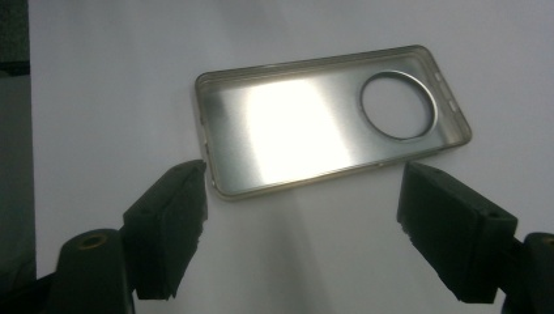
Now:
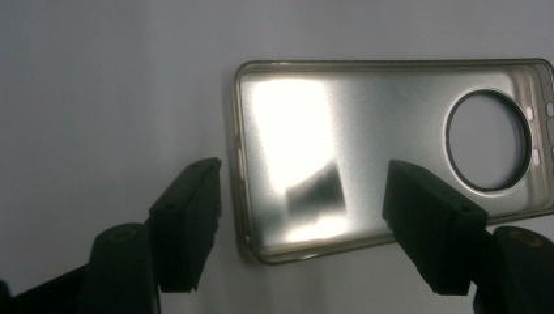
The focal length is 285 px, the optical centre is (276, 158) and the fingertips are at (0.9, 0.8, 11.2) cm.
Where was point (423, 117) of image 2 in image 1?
[339, 97]
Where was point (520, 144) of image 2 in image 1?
[425, 104]
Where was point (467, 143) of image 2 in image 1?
[380, 110]
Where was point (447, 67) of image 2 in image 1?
[350, 60]
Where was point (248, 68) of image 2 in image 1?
[204, 79]
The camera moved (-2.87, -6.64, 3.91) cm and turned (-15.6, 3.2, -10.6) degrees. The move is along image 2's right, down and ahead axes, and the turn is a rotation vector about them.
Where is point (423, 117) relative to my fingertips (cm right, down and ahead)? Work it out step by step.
Same point in image 1: (339, 97)
Lens distortion: small
Corrected for the turn = (339, 97) rotated by (15.6, -3.2, 10.6) degrees = (346, 23)
Parallax in y = 23 − 117 = -94 px
Pixels from centre = 23 − 158 = -135 px
Depth = (focal length × move down − pixels from centre × move ahead) / parallax = (285 × (-6.64) − (-135) × 3.91) / (-94) = (-1892.4 − (-527.85)) / (-94) = -1364.55 / (-94) = 14.5 cm
Right of the camera = (x − centre x) × depth / focal length = (423 − 276) × 14.5 / 285 = 7.5 cm
Down from the camera = (y − centre y) × depth / focal length = (117 − 158) × 14.5 / 285 = -2.1 cm
Offset = (right, down, depth) − fingertips = (7.5, -2.1, 14.5) − (0.9, 0.8, 11.2) = (6.6, -2.9, 3.3) cm
Between the fingers? no
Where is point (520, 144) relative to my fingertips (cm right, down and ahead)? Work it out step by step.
Same point in image 1: (425, 104)
Lens distortion: small
Corrected for the turn = (425, 104) rotated by (15.6, -3.2, 10.6) degrees = (431, 50)
Parallax in y = 50 − 144 = -94 px
Pixels from centre = 50 − 158 = -108 px
Depth = (focal length × move down − pixels from centre × move ahead) / parallax = (285 × (-6.64) − (-108) × 3.91) / (-94) = (-1892.4 − (-422.28)) / (-94) = -1470.12 / (-94) = 15.6 cm
Right of the camera = (x − centre x) × depth / focal length = (520 − 276) × 15.6 / 285 = 13.4 cm
Down from the camera = (y − centre y) × depth / focal length = (144 − 158) × 15.6 / 285 = -0.8 cm
Offset = (right, down, depth) − fingertips = (13.4, -0.8, 15.6) − (0.9, 0.8, 11.2) = (12.5, -1.6, 4.4) cm
Between the fingers? no
